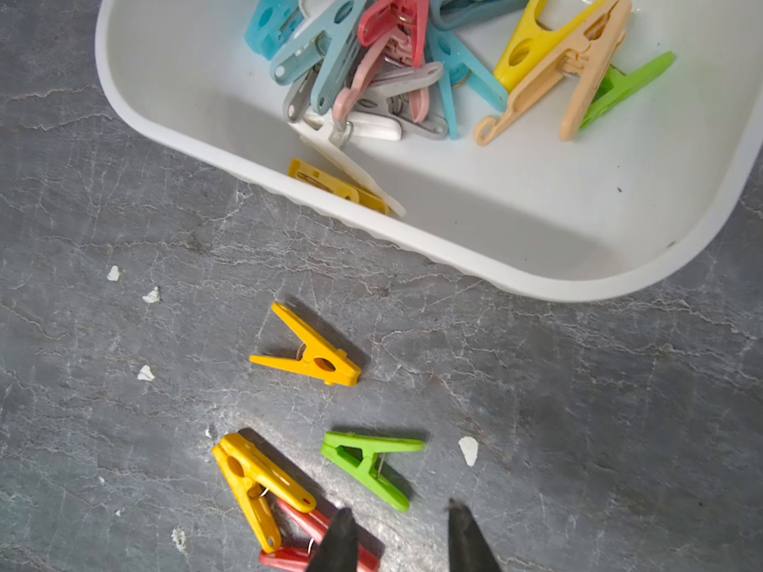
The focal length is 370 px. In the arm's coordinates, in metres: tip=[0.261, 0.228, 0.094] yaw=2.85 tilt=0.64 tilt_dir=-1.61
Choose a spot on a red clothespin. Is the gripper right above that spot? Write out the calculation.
Red clothespin: pixel (283, 560)
Going straight down, the gripper lands at: (428, 463)
Gap right in the image ~ -0.068 m
Gap up in the image ~ -0.042 m
Image right, in the arm's axes = (cos(yaw), sin(yaw)) = (cos(2.85), sin(2.85)) = (-0.958, 0.287)
Image up, in the arm's axes = (-sin(yaw), cos(yaw)) = (-0.287, -0.958)
Move = gap right * image right + gap up * image up = -0.068 * (-0.958, 0.287) + (-0.042) * (-0.287, -0.958) = (0.077, 0.021) m
Goal = tip + move = (0.261, 0.228) + (0.077, 0.021) = (0.338, 0.249) m
Distance to move = sqrt(0.077**2 + 0.021**2) = 0.080 m
Lined up (within 0.02 m)? 0.080 >= 0.02, so no
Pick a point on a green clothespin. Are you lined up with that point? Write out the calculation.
Green clothespin: pixel (369, 466)
Going straight down, the gripper lands at: (428, 463)
Gap right in the image ~ -0.027 m
Gap up in the image ~ -0.001 m
Image right, in the arm's axes = (cos(yaw), sin(yaw)) = (cos(2.85), sin(2.85)) = (-0.958, 0.287)
Image up, in the arm's axes = (-sin(yaw), cos(yaw)) = (-0.287, -0.958)
Move = gap right * image right + gap up * image up = -0.027 * (-0.958, 0.287) + (-0.001) * (-0.287, -0.958) = (0.026, -0.007) m
Goal = tip + move = (0.261, 0.228) + (0.026, -0.007) = (0.287, 0.221) m
Distance to move = sqrt(0.026**2 + (-0.007)**2) = 0.027 m
Lined up (within 0.02 m)? 0.027 >= 0.02, so no
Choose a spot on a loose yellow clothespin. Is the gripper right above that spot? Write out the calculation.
Loose yellow clothespin: pixel (253, 485)
Going straight down, the gripper lands at: (428, 463)
Gap right in the image ~ -0.084 m
Gap up in the image ~ -0.012 m
Image right, in the arm's axes = (cos(yaw), sin(yaw)) = (cos(2.85), sin(2.85)) = (-0.958, 0.287)
Image up, in the arm's axes = (-sin(yaw), cos(yaw)) = (-0.287, -0.958)
Move = gap right * image right + gap up * image up = -0.084 * (-0.958, 0.287) + (-0.012) * (-0.287, -0.958) = (0.084, -0.013) m
Goal = tip + move = (0.261, 0.228) + (0.084, -0.013) = (0.345, 0.215) m
Distance to move = sqrt(0.084**2 + (-0.013)**2) = 0.085 m
Lined up (within 0.02 m)? 0.085 >= 0.02, so no
